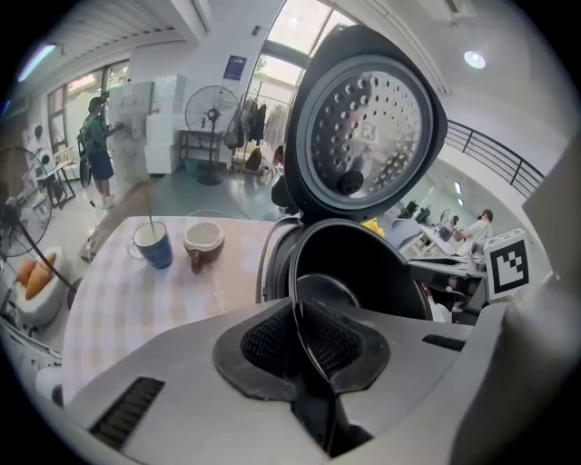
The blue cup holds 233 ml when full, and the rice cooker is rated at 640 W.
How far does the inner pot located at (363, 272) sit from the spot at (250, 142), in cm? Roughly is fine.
284 cm
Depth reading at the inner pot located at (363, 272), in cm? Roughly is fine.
17 cm
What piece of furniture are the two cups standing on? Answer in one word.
table
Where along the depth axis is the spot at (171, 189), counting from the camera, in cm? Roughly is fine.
158 cm
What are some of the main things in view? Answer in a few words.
rice cooker, two cups, checked tablecloth, fans, people, gripper
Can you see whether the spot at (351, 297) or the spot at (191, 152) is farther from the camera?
the spot at (191, 152)
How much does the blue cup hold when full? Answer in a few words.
233 ml
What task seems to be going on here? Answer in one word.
cooking
